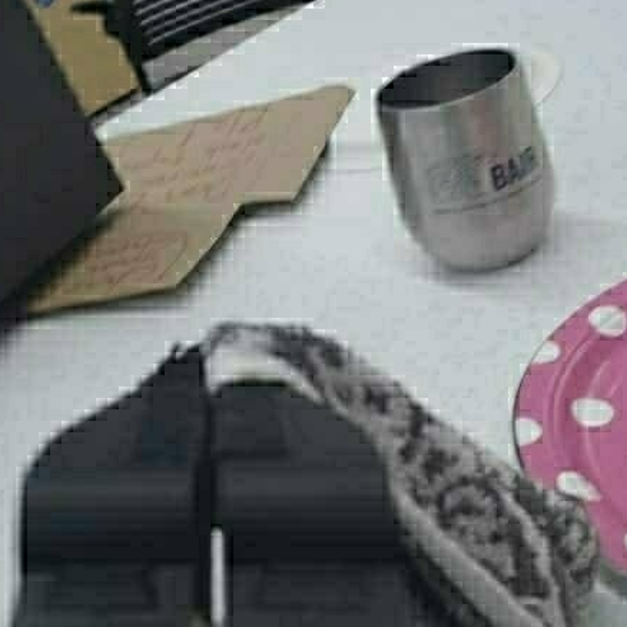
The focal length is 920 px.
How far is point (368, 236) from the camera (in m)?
0.564
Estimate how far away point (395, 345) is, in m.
0.461
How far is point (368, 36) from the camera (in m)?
0.915
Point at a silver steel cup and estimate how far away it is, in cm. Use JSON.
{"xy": [470, 165], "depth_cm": 44.7}
